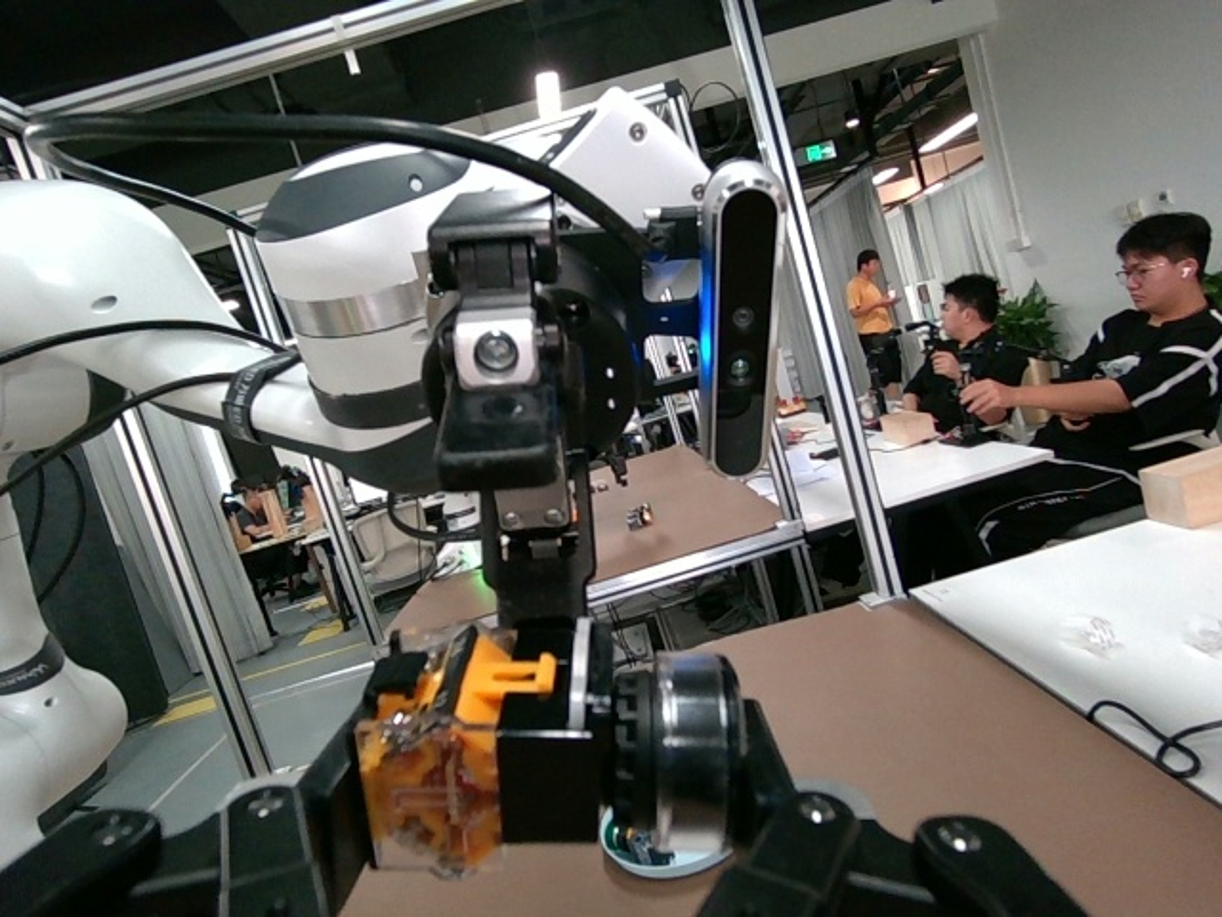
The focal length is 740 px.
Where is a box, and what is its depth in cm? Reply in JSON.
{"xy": [1180, 488], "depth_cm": 125.6}
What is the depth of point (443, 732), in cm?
11.8
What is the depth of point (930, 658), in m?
1.068
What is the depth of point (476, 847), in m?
0.124
